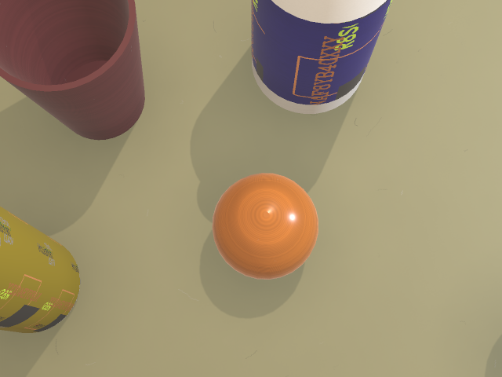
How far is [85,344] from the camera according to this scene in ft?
1.239

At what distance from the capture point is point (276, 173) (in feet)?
1.317

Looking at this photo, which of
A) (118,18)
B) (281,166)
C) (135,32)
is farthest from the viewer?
(281,166)

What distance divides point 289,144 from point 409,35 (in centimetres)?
10.2

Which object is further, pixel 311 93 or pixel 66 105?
pixel 311 93

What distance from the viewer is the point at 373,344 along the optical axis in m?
0.377

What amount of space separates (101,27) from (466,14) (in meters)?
0.222

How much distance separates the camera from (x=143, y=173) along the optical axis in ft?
1.317

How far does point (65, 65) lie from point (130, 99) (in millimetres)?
61

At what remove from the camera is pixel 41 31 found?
36.7cm

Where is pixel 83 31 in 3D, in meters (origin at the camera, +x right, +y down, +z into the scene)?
(-0.094, -0.088, 0.385)

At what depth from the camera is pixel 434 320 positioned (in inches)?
14.98

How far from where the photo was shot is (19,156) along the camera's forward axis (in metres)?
0.404

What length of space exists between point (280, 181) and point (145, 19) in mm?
149

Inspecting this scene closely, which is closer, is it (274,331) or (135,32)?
(135,32)

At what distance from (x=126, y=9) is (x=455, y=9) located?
0.210 meters

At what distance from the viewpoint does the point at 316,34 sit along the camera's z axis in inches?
12.27

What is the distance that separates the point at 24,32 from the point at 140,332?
171 millimetres

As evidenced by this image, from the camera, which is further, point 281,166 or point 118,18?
point 281,166

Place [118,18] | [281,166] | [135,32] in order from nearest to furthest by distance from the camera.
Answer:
1. [135,32]
2. [118,18]
3. [281,166]

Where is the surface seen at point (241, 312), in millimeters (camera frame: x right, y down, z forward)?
(-5, 69, 382)

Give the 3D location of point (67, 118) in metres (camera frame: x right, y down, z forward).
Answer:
(-0.096, -0.036, 0.358)

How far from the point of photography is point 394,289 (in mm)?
385
